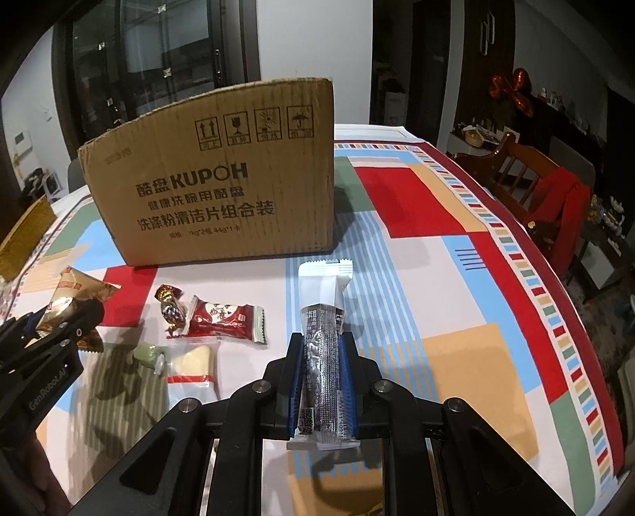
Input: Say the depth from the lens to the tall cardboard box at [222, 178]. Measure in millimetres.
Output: about 159mm
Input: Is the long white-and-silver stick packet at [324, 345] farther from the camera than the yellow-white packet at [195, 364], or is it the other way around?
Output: the yellow-white packet
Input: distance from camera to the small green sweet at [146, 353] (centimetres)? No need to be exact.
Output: about 15cm
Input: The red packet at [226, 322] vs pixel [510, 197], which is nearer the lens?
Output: the red packet at [226, 322]
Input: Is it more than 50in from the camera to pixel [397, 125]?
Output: yes
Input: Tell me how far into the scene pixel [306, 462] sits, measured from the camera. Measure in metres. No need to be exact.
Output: about 0.11m
